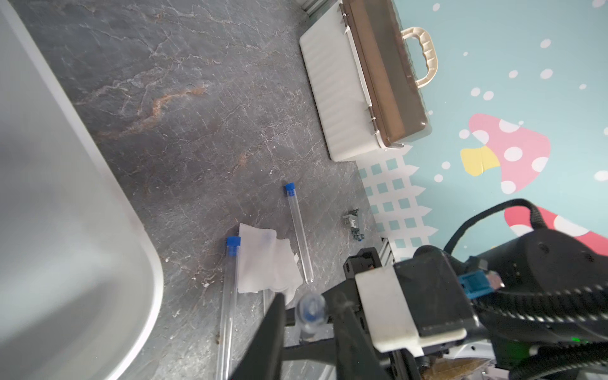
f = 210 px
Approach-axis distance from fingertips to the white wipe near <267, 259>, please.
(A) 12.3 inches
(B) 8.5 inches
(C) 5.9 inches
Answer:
C
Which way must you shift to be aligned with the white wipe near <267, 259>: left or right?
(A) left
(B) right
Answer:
A
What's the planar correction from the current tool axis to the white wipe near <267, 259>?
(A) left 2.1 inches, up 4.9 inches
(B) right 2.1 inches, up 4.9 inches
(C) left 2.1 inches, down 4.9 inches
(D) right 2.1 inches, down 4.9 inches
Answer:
C
